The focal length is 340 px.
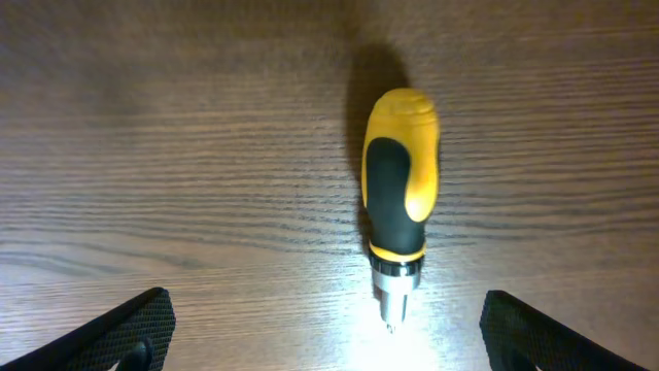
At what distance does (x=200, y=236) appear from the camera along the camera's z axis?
0.500 ft

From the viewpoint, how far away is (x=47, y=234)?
0.145 m

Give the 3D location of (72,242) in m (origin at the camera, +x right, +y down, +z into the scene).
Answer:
(-0.113, 0.026, 0.148)

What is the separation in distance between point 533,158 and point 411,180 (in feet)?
0.249

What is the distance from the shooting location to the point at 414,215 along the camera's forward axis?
126 mm

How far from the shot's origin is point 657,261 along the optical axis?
18.2cm

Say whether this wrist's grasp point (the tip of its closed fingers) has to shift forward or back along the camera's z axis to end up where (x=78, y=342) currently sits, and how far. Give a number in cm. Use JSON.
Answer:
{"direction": "back", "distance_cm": 3.2}

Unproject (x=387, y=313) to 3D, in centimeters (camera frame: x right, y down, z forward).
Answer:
(3.0, 6.3, 16.3)

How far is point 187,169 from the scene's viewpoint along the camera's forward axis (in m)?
0.142

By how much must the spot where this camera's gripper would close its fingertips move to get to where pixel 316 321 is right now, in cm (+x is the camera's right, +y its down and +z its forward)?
(-0.5, 3.6, 7.9)

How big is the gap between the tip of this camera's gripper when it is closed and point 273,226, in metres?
0.066

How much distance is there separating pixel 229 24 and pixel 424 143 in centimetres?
8.5

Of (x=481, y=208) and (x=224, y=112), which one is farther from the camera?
(x=481, y=208)

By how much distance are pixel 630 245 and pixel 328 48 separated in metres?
0.189

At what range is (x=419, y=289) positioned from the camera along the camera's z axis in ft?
0.569

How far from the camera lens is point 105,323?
7.0 cm

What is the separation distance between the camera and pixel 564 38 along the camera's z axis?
0.453 feet

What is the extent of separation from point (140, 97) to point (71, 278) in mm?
93

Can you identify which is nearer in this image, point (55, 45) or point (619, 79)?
point (55, 45)

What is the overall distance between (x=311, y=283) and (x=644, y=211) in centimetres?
17.5

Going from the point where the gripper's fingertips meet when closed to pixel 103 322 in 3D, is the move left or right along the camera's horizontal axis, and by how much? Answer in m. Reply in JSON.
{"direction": "left", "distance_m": 0.047}

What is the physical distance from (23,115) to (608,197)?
264 millimetres

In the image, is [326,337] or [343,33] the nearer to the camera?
[343,33]

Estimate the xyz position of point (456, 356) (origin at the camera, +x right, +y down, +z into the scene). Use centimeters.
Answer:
(7.5, 9.9, 19.2)

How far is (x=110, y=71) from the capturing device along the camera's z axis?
126mm
